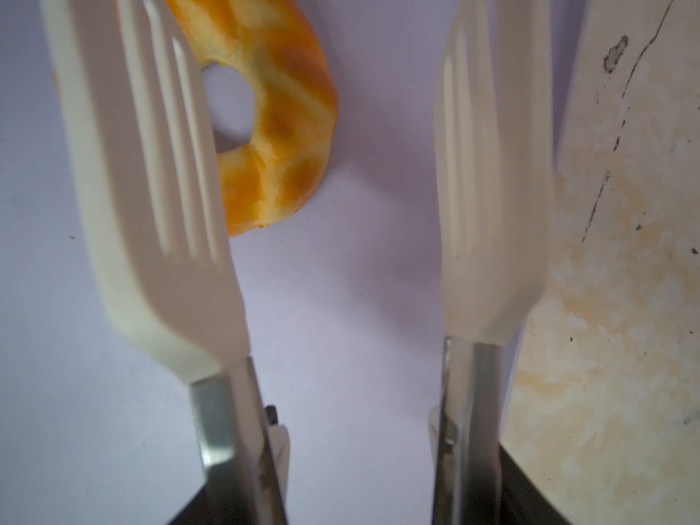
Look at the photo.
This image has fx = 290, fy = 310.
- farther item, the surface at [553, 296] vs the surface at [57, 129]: The surface at [553, 296]
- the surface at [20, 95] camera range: 127 millimetres
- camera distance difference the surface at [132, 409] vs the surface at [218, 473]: 90 millimetres
